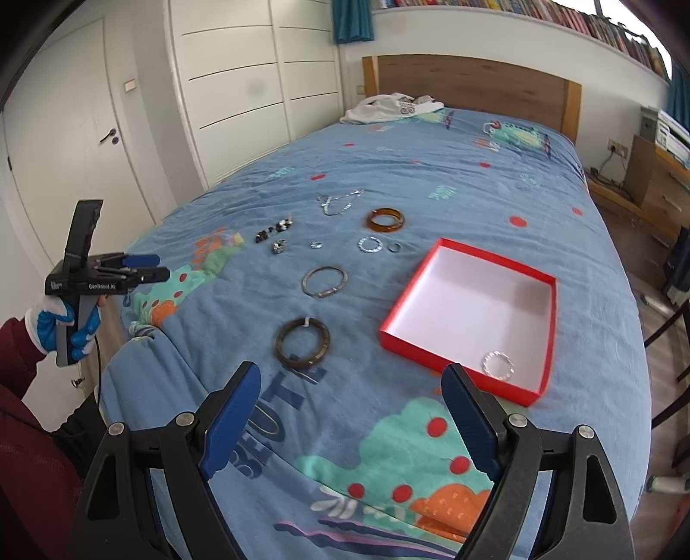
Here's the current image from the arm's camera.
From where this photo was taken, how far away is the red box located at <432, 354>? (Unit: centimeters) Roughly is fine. 28 centimeters.
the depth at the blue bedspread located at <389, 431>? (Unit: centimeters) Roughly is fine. 25 centimeters.
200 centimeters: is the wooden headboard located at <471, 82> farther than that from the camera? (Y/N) N.
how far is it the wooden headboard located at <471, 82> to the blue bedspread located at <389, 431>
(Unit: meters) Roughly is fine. 1.94 meters.
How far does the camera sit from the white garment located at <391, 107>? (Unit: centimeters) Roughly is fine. 129 centimeters.
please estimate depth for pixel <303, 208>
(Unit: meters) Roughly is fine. 0.59 meters.
